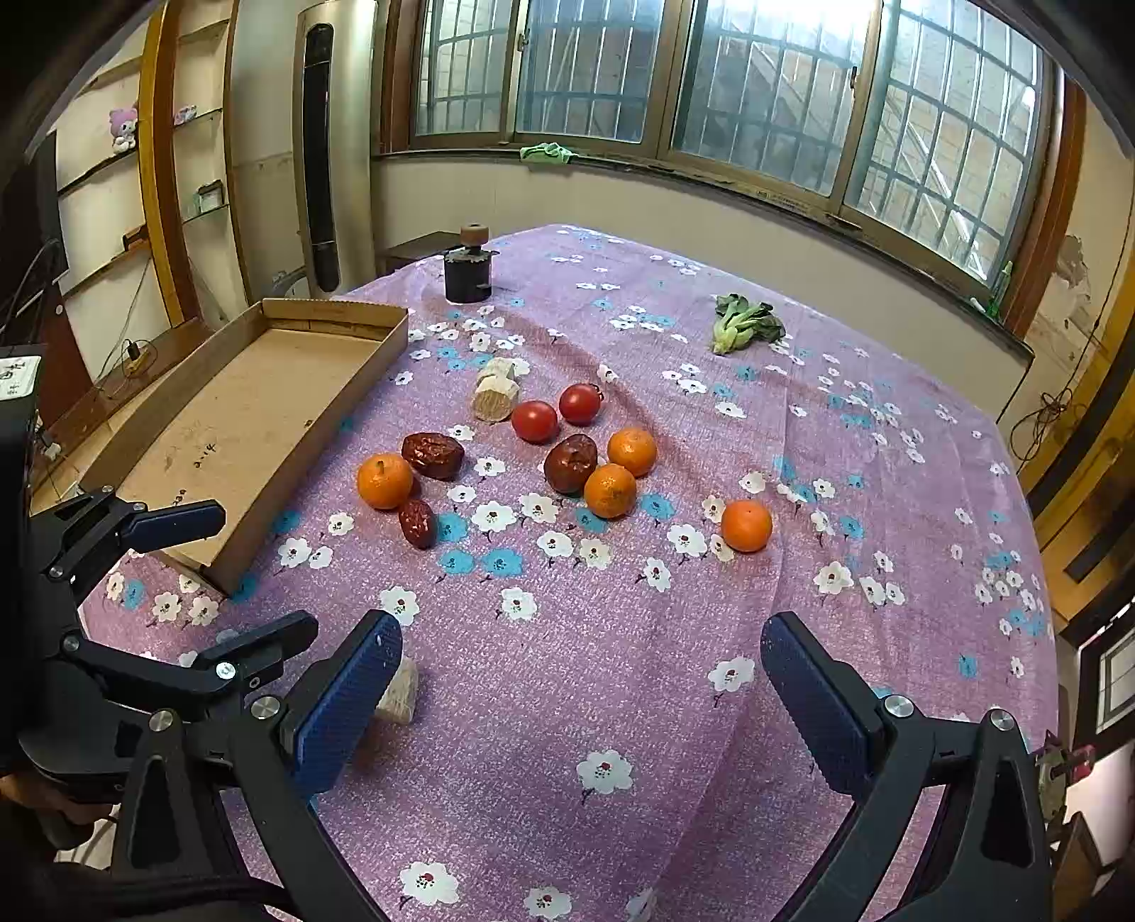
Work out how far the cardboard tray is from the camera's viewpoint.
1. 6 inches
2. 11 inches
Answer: 2
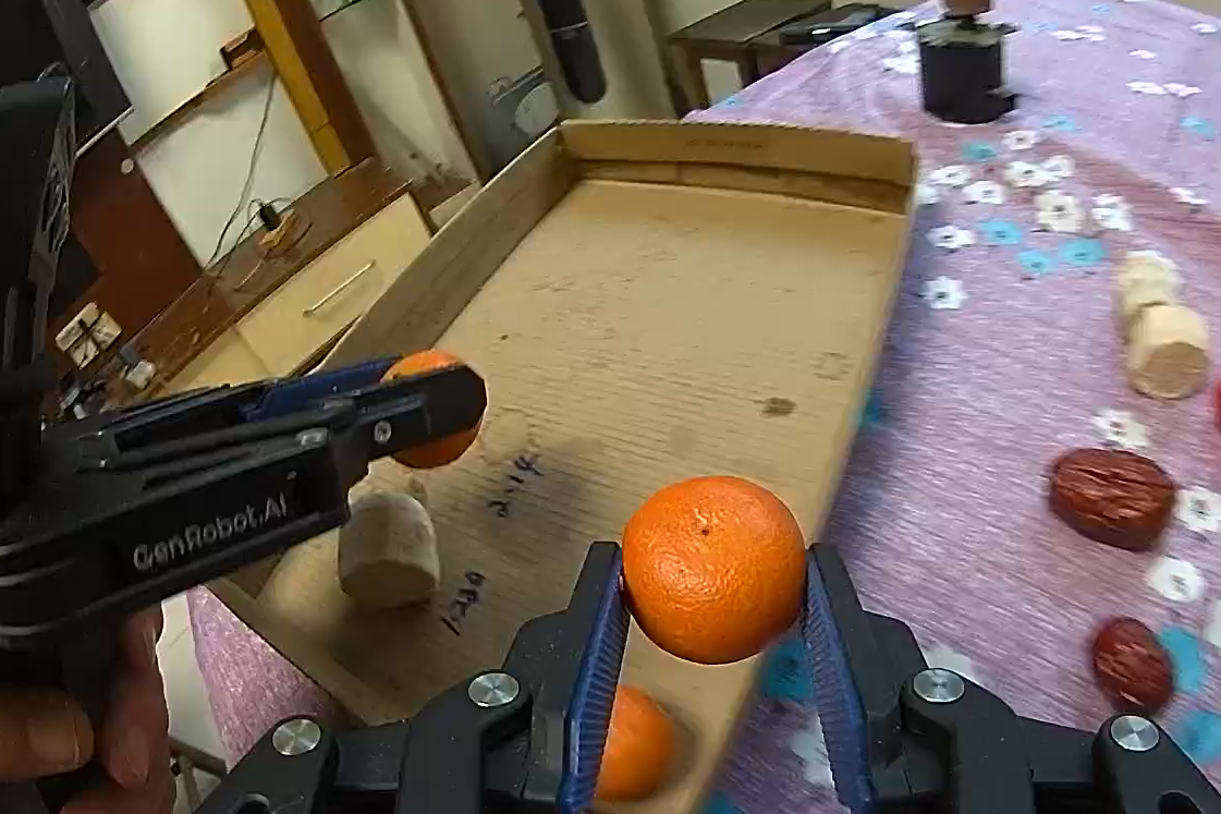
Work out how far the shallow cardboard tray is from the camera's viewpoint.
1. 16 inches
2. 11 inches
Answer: 2
